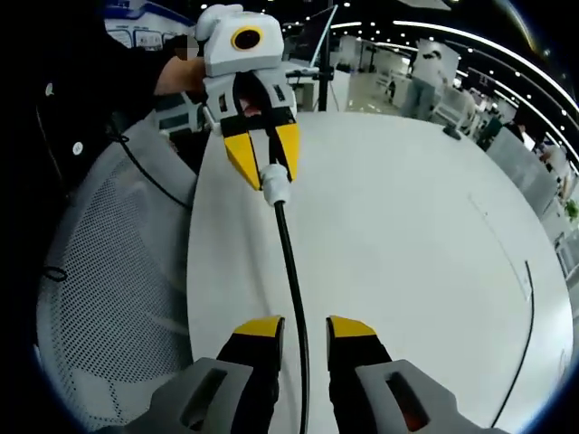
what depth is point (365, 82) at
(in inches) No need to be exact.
155in from the camera.
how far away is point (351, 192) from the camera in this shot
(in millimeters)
Its depth is about 305mm.
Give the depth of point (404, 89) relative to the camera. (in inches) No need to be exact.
Estimated at 101in.
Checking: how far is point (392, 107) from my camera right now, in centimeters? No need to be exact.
It's about 301cm away.
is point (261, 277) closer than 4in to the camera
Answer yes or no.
No.
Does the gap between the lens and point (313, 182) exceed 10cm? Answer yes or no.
Yes.
